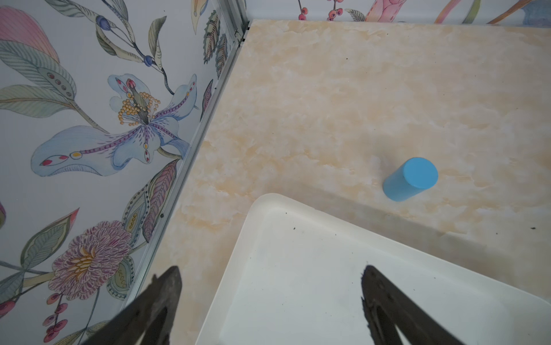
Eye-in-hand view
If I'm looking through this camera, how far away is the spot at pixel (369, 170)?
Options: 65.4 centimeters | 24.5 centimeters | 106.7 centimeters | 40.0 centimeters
24.5 centimeters
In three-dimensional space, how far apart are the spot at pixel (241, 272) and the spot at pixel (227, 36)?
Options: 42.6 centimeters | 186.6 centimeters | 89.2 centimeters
42.6 centimeters
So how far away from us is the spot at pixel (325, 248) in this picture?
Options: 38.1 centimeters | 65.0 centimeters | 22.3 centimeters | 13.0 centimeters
22.3 centimeters
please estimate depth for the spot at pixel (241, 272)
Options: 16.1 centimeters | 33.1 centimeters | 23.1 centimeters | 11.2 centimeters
23.1 centimeters
